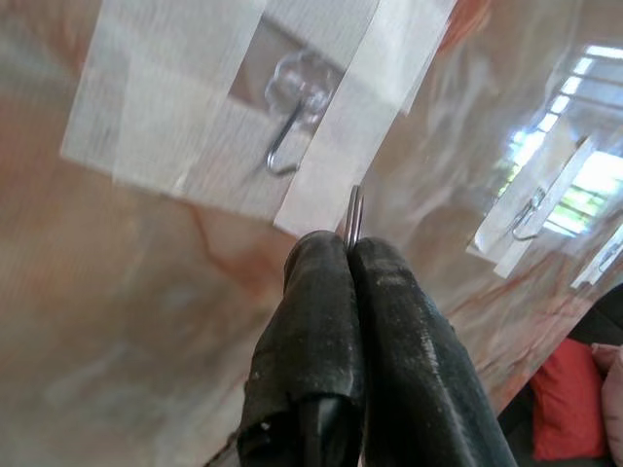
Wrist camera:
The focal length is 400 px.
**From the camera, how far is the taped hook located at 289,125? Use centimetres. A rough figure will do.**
13 cm

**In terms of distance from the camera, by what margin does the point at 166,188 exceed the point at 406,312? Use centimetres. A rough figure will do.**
5 cm

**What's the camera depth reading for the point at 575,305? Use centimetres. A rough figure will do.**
48 cm

